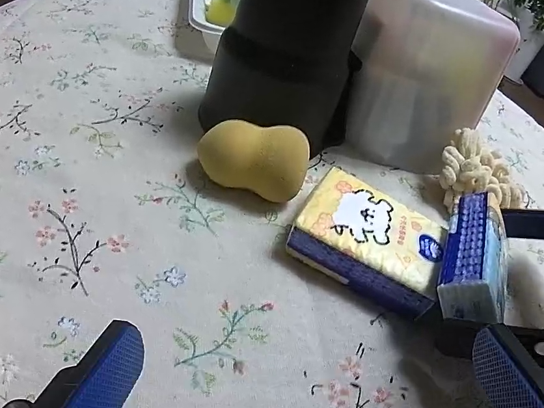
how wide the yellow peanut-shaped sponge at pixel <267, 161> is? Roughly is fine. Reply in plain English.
3 cm, roughly.
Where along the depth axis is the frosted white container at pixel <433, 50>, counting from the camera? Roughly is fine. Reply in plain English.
I'd say 22 cm.
